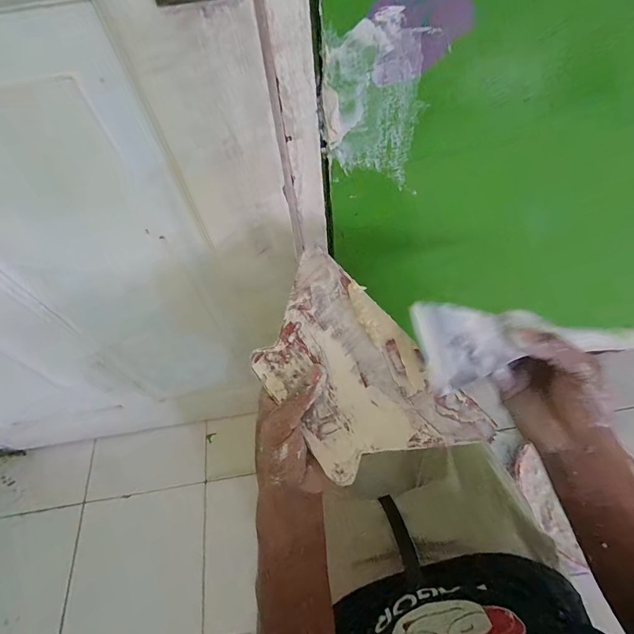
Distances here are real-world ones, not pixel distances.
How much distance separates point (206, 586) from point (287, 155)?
87.8 centimetres

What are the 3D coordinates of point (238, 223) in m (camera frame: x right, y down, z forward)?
(-0.093, -0.111, 0.422)

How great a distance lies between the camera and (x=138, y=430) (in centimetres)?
96.3

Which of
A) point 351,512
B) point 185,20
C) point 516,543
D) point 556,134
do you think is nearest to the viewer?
point 185,20

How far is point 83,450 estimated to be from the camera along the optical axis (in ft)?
3.11

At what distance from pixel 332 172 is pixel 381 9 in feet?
0.46

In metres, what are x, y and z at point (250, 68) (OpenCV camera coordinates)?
(-0.054, -0.202, 0.292)

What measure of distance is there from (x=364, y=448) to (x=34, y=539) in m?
0.98

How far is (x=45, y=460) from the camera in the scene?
3.097 feet

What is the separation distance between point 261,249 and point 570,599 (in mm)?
625

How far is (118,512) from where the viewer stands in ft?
2.81

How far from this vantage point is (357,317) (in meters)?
0.32

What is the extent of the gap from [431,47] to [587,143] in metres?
1.45

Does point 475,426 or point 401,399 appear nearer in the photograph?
point 475,426

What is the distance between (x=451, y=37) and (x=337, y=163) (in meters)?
0.14

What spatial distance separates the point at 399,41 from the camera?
0.29m

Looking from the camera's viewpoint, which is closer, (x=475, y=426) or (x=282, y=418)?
(x=475, y=426)

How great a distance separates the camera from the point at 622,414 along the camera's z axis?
867mm

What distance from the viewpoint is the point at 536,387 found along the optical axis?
312 millimetres

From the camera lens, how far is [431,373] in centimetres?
27.2

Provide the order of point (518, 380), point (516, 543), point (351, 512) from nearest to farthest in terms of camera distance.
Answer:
point (518, 380)
point (516, 543)
point (351, 512)

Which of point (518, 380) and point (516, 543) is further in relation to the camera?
point (516, 543)

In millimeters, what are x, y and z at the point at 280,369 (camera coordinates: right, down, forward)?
(-35, 50, 342)
